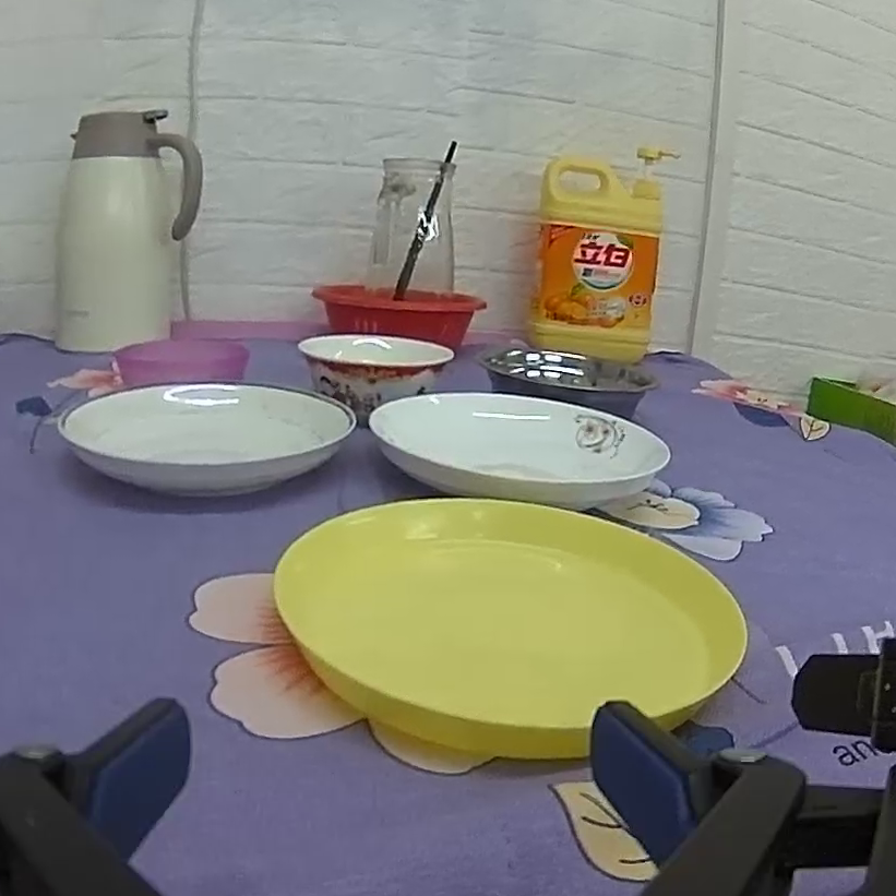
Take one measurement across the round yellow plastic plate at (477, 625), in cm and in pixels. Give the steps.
Real span ≈ 17.0 cm
Edges: (277, 606), (744, 653)
Apparent span = √((744 - 277)² + (653 - 606)²) = 469 px
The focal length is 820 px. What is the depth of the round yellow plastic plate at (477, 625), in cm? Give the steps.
Depth = focal length · real span / apparent span = 820 · 17.0 / 469 = 29.7 cm
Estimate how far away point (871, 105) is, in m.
0.96
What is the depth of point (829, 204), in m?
1.01
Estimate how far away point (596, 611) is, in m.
0.33
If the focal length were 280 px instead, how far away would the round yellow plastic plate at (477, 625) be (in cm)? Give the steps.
Depth = focal length · real span / apparent span = 280 · 17.0 / 469 = 10.1 cm
